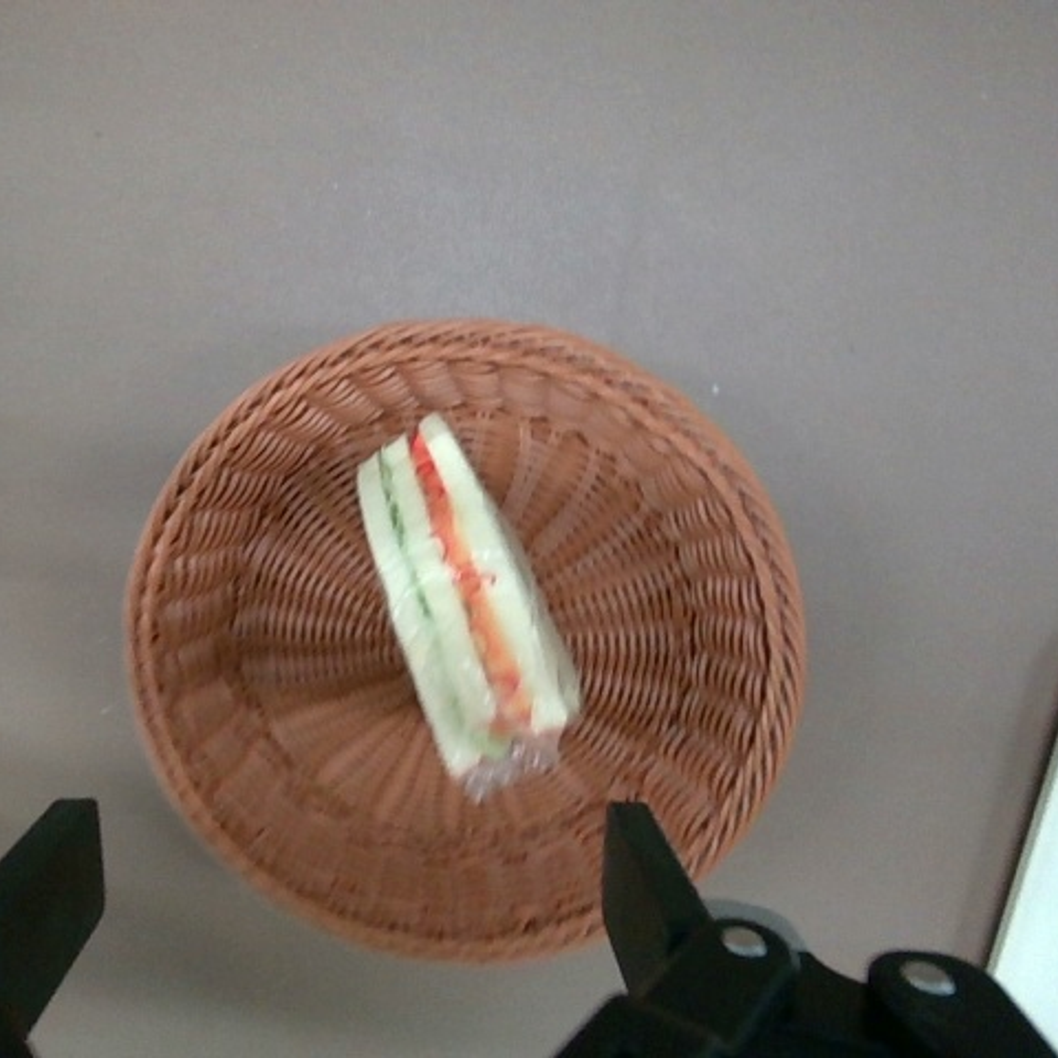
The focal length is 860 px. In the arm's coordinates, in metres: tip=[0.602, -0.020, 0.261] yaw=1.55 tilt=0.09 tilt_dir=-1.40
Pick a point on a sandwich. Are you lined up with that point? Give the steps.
Sandwich: pixel (463, 607)
Spot straight below the gripper: (423, 602)
Error right in the image ≈ 0.015 m
Error up in the image ≈ 0.000 m
Image right, in the arm's axes = (cos(yaw), sin(yaw)) = (cos(1.55), sin(1.55)) = (0.021, 1.000)
Image up, in the arm's axes = (-sin(yaw), cos(yaw)) = (-1.000, 0.021)
Move = error right · image right + error up · image up = 0.015 · (0.021, 1.000) + 0.000 · (-1.000, 0.021) = (0.000, 0.015) m
New position = tip + move = (0.602, -0.020) + (0.000, 0.015) = (0.602, -0.005) m
Length of the move = √(0.000² + 0.015²) = 0.015 m
Lined up (within 0.02 m)? 0.015 < 0.02, so yes
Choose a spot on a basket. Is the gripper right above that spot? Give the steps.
Basket: pixel (219, 662)
Spot straight below the gripper: (423, 602)
Error right in the image ≈ -0.106 m
Error up in the image ≈ -0.051 m
Image right, in the arm's axes = (cos(yaw), sin(yaw)) = (cos(1.55), sin(1.55)) = (0.021, 1.000)
Image up, in the arm's axes = (-sin(yaw), cos(yaw)) = (-1.000, 0.021)
Move = error right · image right + error up · image up = -0.106 · (0.021, 1.000) + (-0.051) · (-1.000, 0.021) = (0.049, -0.107) m
New position = tip + move = (0.602, -0.020) + (0.049, -0.107) = (0.651, -0.127) m
Length of the move = √(0.049² + (-0.107)²) = 0.118 m
Lined up (within 0.02 m)? 0.118 ≥ 0.02, so no
